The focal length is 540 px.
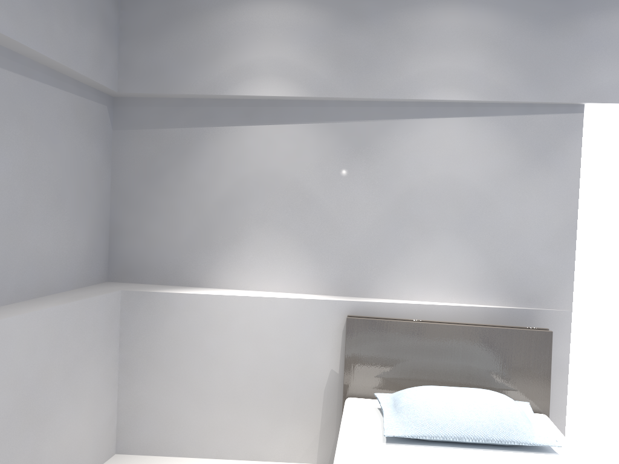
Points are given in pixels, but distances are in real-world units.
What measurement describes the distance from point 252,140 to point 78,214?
1.03m

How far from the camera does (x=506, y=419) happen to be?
7.37 ft

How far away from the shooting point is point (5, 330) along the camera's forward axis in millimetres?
2074

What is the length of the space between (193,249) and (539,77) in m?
2.13

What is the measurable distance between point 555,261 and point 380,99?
1282 millimetres

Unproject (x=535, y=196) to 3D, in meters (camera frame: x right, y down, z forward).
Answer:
(1.22, -0.19, 2.88)

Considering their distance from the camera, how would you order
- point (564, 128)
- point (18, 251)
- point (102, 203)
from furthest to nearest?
point (102, 203) > point (564, 128) > point (18, 251)

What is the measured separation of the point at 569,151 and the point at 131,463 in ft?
9.34

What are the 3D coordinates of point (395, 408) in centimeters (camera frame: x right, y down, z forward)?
(38, 78, 238)

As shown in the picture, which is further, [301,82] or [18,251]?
[301,82]

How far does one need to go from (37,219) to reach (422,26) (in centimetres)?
219

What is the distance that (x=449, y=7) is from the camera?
286 centimetres

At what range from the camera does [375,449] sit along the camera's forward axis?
215 cm

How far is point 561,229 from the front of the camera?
9.40 ft

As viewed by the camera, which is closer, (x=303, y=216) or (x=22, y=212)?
(x=22, y=212)

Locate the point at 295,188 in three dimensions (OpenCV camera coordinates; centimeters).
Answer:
(-8, -25, 305)

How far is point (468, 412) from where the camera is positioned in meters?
2.27

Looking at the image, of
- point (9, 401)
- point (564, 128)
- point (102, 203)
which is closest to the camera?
point (9, 401)

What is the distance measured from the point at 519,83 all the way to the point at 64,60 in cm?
228

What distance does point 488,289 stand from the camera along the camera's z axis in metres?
2.92

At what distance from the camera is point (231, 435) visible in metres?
2.92

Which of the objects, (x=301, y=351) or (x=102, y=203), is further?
(x=102, y=203)

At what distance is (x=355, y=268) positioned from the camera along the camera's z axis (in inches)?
119
